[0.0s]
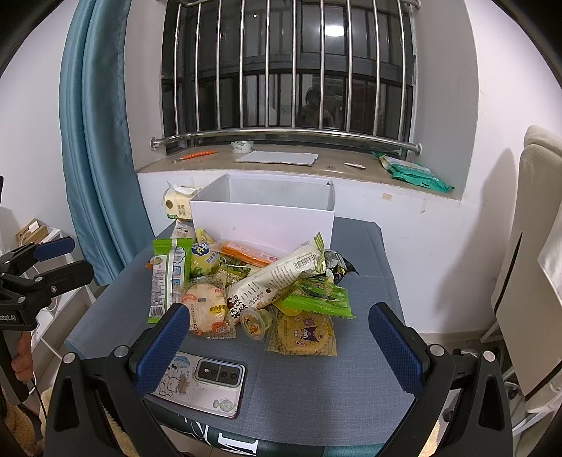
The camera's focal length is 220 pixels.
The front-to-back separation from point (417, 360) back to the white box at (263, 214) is 33.4 cm.
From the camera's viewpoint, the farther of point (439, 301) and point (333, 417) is point (439, 301).
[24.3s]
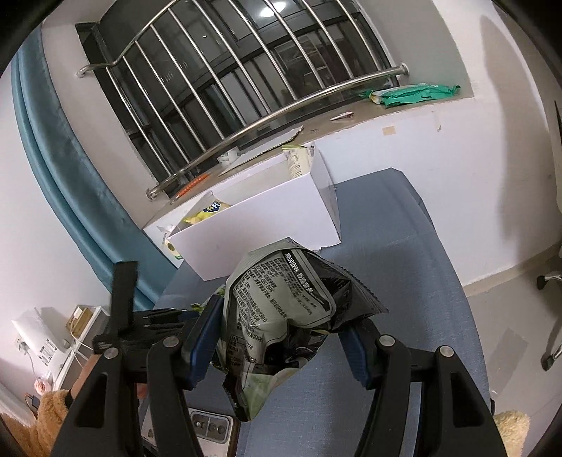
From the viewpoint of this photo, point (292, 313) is 8.3 cm away.
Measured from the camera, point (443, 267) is 18.9 cm away.
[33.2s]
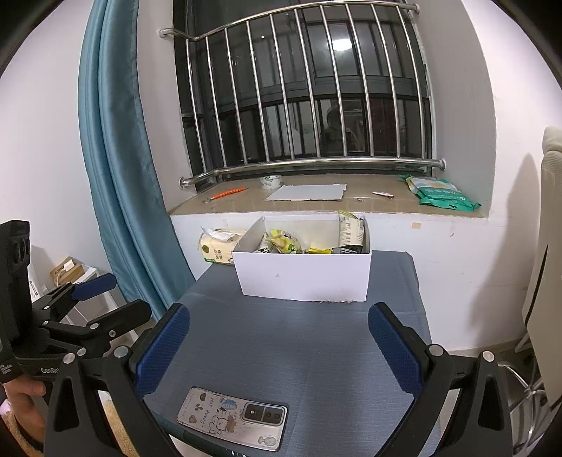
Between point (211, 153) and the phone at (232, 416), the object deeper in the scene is point (211, 153).
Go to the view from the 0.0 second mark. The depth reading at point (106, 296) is 32.3 cm.
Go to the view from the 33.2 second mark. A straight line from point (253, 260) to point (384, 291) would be 29.7 cm long.
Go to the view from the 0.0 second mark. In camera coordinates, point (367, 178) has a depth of 56.7 cm.
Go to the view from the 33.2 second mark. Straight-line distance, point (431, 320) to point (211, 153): 133.4 cm.
